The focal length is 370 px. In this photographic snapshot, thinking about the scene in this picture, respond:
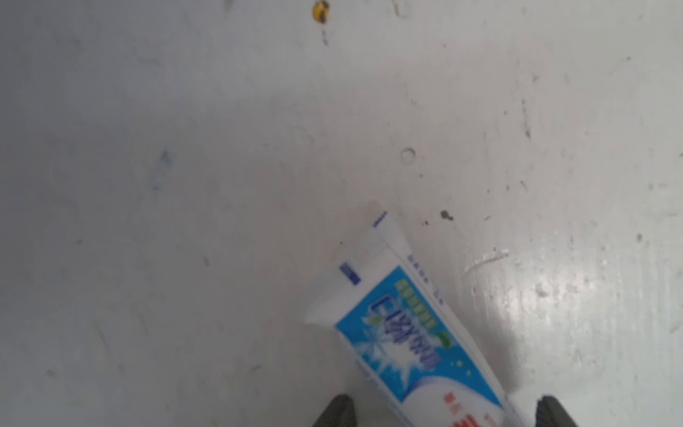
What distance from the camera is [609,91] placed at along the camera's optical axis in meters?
0.079

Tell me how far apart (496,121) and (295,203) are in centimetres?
5.2

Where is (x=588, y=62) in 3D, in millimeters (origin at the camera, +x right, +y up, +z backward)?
(60, 35, -78)

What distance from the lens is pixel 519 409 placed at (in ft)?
0.323

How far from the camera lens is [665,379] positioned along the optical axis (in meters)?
0.094

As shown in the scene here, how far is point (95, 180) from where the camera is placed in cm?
9.4

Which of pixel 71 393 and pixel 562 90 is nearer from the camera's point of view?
pixel 562 90

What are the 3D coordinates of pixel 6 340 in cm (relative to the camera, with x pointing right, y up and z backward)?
(-7.1, -2.5, -10.2)

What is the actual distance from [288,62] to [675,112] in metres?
0.097

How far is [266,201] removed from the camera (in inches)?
3.62

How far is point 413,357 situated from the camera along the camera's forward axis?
8.7 cm

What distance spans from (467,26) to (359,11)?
0.025 m

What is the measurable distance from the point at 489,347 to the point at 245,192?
0.072m

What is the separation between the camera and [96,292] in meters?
0.099

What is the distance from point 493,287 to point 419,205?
2.8cm

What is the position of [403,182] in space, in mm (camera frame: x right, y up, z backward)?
(16, 7, -88)

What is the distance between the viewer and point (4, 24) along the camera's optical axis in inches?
3.47

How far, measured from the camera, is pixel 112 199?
0.310 ft

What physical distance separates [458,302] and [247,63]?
2.86 inches
